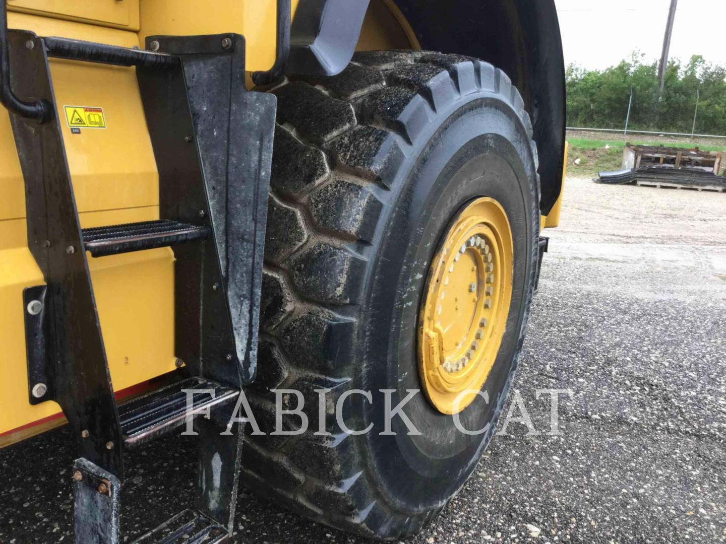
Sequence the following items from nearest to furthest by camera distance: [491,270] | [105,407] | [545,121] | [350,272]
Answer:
[105,407]
[350,272]
[491,270]
[545,121]

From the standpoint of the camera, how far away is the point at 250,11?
1168 millimetres

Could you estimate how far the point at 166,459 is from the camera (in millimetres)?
2135

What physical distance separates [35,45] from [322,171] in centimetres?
58

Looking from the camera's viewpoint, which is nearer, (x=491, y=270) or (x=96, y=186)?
(x=96, y=186)

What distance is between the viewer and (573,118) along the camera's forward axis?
27281mm

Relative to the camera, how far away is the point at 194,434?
218 cm

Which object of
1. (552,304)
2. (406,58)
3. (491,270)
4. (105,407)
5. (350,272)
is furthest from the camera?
(552,304)

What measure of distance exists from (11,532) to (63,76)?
1339mm

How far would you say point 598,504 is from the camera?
211 cm

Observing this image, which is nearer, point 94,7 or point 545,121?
point 94,7

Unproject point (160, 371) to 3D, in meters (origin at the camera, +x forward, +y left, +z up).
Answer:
(1.28, 0.41, -0.20)

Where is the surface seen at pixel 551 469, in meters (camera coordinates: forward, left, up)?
(2.30, -0.68, -0.72)

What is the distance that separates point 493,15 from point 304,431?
5.49 ft

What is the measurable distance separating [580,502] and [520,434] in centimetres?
45

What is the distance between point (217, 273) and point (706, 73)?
33495 mm

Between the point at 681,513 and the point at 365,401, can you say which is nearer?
the point at 365,401

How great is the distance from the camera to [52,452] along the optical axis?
216cm

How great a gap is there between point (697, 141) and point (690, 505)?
22.8 meters

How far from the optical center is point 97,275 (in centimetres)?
112

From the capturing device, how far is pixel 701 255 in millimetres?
6832

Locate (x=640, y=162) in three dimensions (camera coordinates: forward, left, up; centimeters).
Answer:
(1452, -638, 252)

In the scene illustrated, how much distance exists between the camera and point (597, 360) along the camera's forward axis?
11.0 feet
